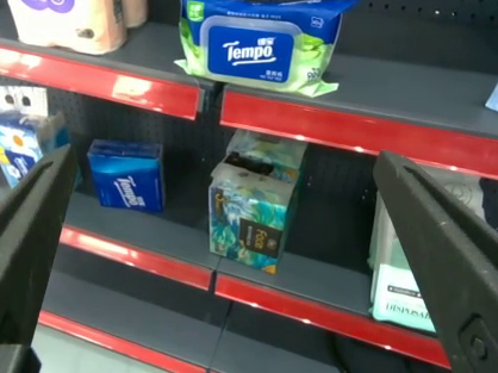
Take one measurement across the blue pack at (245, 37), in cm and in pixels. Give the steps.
Actual size ≈ 17.4 cm
Edges: (180, 30), (332, 47)
Size in the image = √((332 - 180)² + (47 - 30)²) = 153 px
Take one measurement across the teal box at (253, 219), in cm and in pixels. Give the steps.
Actual size ≈ 13.5 cm
Edges: (210, 206), (288, 230)
Size in the image = √((288 - 210)² + (230 - 206)²) = 82 px
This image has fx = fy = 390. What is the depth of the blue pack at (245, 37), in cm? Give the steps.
Depth = focal length × actual size / size in the image = 390 × 17.4 / 153 = 44.4 cm
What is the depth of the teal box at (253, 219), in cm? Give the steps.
Depth = focal length × actual size / size in the image = 390 × 13.5 / 82 = 64.2 cm
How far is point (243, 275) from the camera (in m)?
0.735
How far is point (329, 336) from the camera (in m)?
1.019
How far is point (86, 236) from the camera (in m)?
0.838
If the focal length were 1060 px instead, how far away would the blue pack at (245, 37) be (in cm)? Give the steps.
Depth = focal length × actual size / size in the image = 1060 × 17.4 / 153 = 120.5 cm
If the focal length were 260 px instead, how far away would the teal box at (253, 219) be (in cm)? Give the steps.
Depth = focal length × actual size / size in the image = 260 × 13.5 / 82 = 42.8 cm
